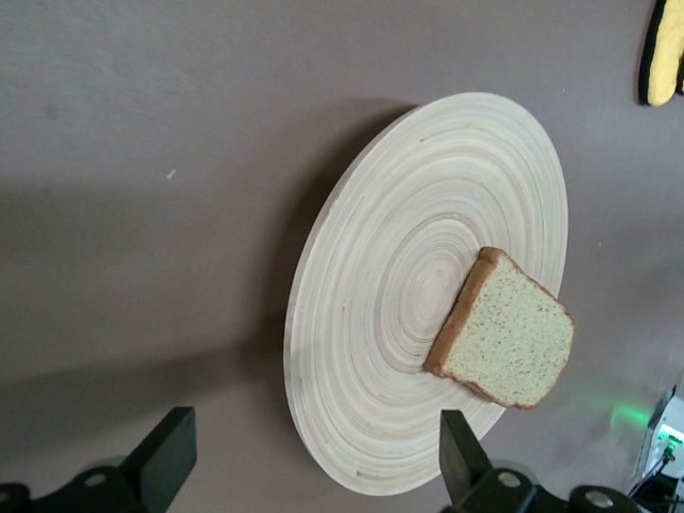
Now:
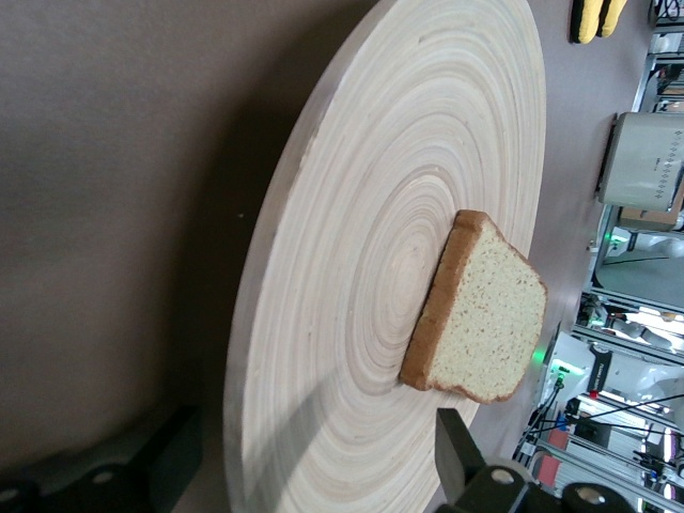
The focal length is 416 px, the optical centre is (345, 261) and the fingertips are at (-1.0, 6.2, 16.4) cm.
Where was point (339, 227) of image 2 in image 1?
[366, 246]
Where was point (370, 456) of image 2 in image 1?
[391, 415]
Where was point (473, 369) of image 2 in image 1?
[489, 372]
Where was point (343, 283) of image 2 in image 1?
[372, 283]
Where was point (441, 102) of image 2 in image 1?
[453, 171]
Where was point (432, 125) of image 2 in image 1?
[447, 186]
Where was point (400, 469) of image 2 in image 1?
[419, 437]
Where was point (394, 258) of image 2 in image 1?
[418, 274]
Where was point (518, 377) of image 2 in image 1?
[542, 394]
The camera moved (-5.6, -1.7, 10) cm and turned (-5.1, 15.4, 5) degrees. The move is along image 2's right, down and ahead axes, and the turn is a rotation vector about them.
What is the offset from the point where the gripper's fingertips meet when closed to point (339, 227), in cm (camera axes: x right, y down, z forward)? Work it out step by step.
Same point in image 1: (366, 246)
Lens distortion: small
With the camera's turn undone = (366, 246) rotated by (5.1, -15.4, -5) degrees = (249, 211)
Parallax in x = 249 - 339 = -90 px
Pixels from centre = 249 - 345 = -96 px
Depth = (focal length × move right - pixels from centre × move ahead) / parallax = (416 × (-5.6) - (-96) × 10) / (-90) = (-2329.6 - (-960)) / (-90) = -1369.6 / (-90) = 15.2 cm
Right of the camera = (x - centre x) × depth / focal length = (339 - 345) × 15.2 / 416 = -0.2 cm
Down from the camera = (y - centre y) × depth / focal length = (227 - 261) × 15.2 / 416 = -1.2 cm
Offset = (right, down, depth) - fingertips = (-0.2, -1.2, 15.2) - (-1.0, 6.2, 16.4) = (0.8, -7.4, -1.2) cm
Between the fingers? no
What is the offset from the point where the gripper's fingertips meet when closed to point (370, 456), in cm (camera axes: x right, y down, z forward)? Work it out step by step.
Same point in image 1: (391, 415)
Lens distortion: small
With the camera's turn undone = (391, 415) rotated by (5.1, -15.4, -5) degrees = (290, 375)
Parallax in y = 375 - 456 = -81 px
Pixels from centre = 375 - 261 = 114 px
Depth = (focal length × move down - pixels from centre × move ahead) / parallax = (416 × (-1.7) - 114 × 10) / (-81) = (-707.2 - 1140) / (-81) = -1847.2 / (-81) = 22.8 cm
Right of the camera = (x - centre x) × depth / focal length = (370 - 345) × 22.8 / 416 = 1.4 cm
Down from the camera = (y - centre y) × depth / focal length = (456 - 261) × 22.8 / 416 = 10.7 cm
Offset = (right, down, depth) - fingertips = (1.4, 10.7, 22.8) - (-1.0, 6.2, 16.4) = (2.4, 4.5, 6.4) cm
Between the fingers? no
